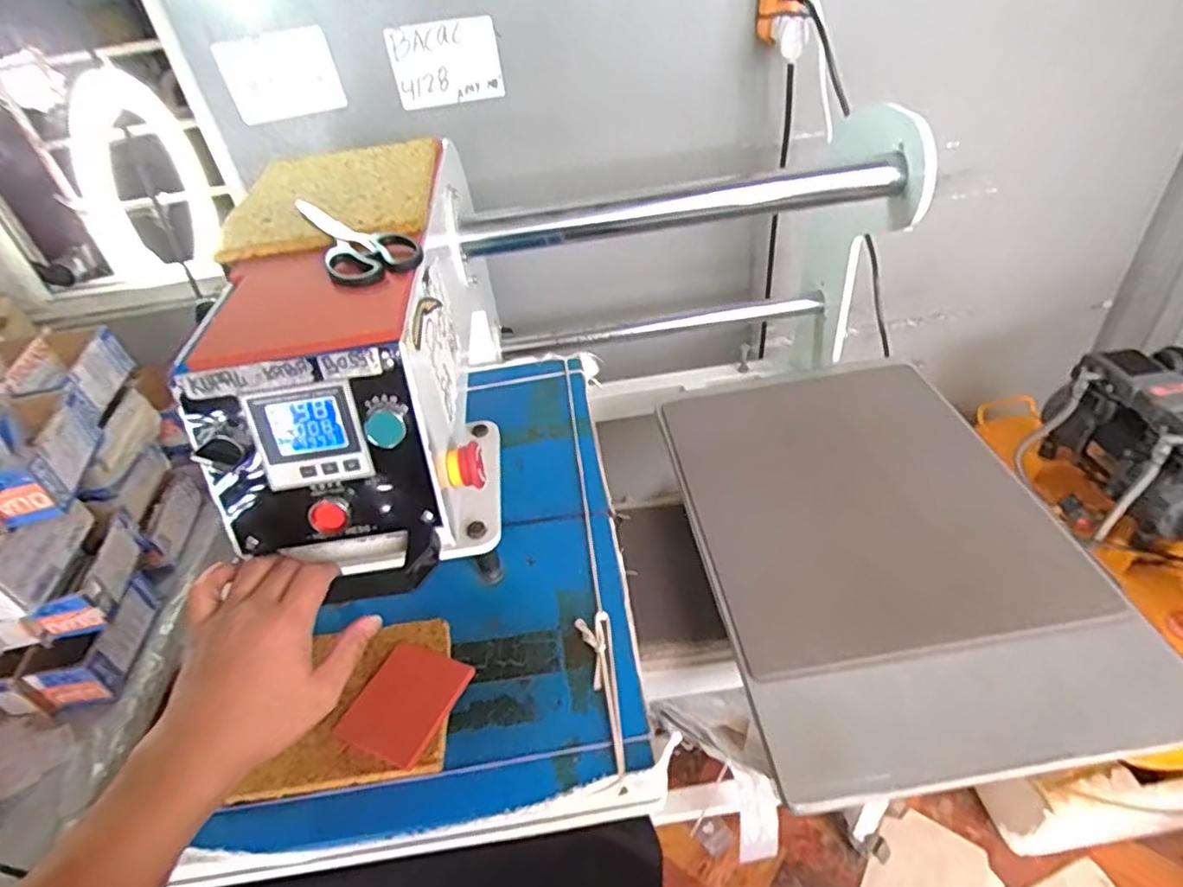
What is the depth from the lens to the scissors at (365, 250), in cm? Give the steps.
Edge pixels: (296, 210), (423, 254)
Physical size across the line of sight ≈ 11.1 cm
Size in pixels = √((423 − 296)² + (254 − 210)²) = 134 px
Focal length ≈ 640 px
Distance = focal length × physical size / size in pixels = 640 × 11.1 / 134 = 53.0 cm
